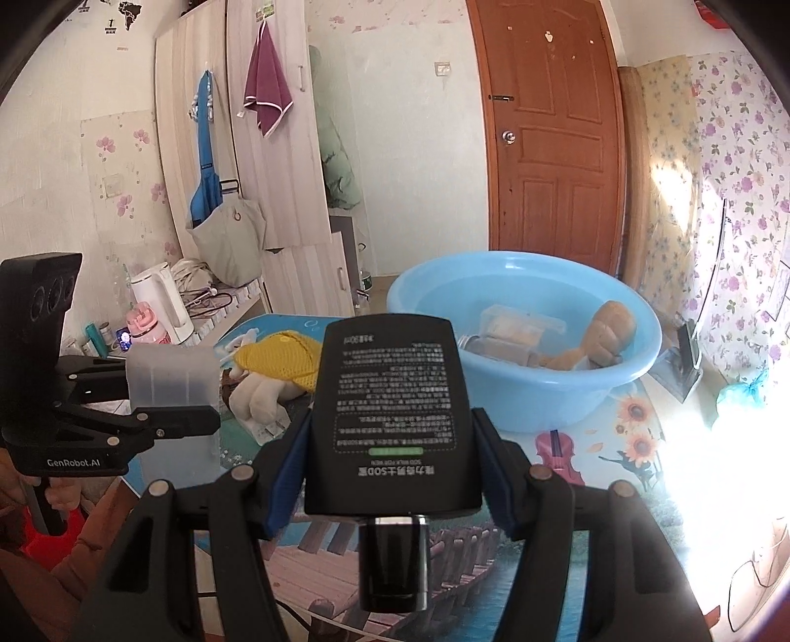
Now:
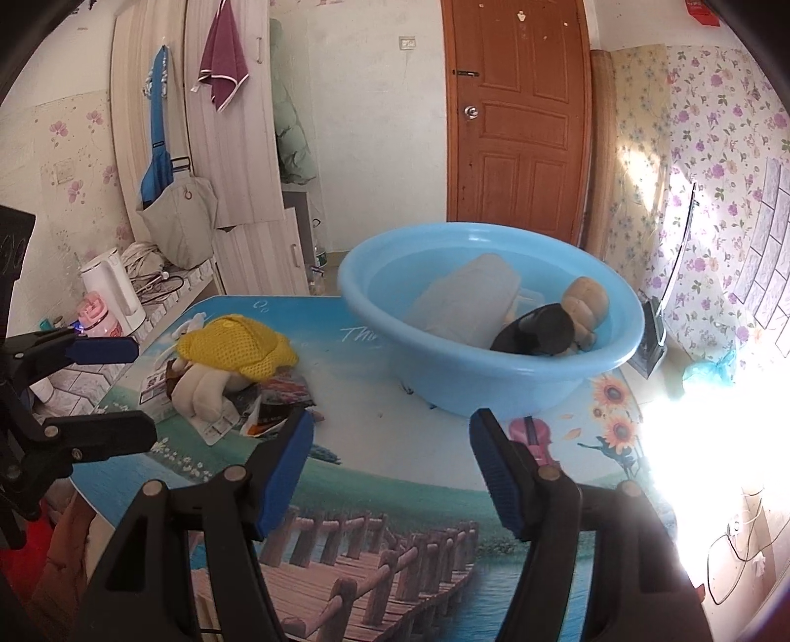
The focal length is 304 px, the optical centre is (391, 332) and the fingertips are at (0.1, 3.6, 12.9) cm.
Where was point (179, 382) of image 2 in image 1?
[236, 388]
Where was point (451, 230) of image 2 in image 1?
[489, 259]
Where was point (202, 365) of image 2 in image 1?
[258, 374]
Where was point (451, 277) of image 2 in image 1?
[488, 302]
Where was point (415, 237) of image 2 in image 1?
[457, 265]
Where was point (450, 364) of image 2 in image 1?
[484, 379]
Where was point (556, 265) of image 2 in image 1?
[587, 290]
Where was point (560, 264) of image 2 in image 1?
[590, 289]
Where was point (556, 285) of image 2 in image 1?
[586, 309]
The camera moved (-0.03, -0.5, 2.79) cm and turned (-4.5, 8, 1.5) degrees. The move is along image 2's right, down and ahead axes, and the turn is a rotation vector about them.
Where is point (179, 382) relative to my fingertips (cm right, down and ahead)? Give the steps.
In image 1: (236, 388)
Lens distortion: too large to triangulate
Depth by eye ≈ 19.3 cm
Right of the camera ≈ -16.6 cm
Down from the camera ≈ 3.9 cm
From the fingertips = (right, down, depth) − fingertips = (-16.6, 3.9, 19.3) − (0.1, 3.6, 12.9) = (-16.7, 0.3, 6.4) cm
Would closing now pinch that exact spot? no
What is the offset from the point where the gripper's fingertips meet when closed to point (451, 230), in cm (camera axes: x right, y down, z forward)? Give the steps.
In image 1: (489, 259)
Lens distortion: small
Without the rotation = (489, 259) rotated by (4.5, -8, -1.5) degrees = (443, 234)
Shift in x = 443 − 451 = -8 px, too small to triangulate
Depth by eye ≈ 32.9 cm
Right of the camera ≈ 6.8 cm
Down from the camera ≈ -11.7 cm
From the fingertips = (right, down, depth) − fingertips = (6.8, -11.7, 32.9) − (0.1, 3.6, 12.9) = (6.7, -15.3, 20.0) cm
Would closing now pinch that exact spot? no
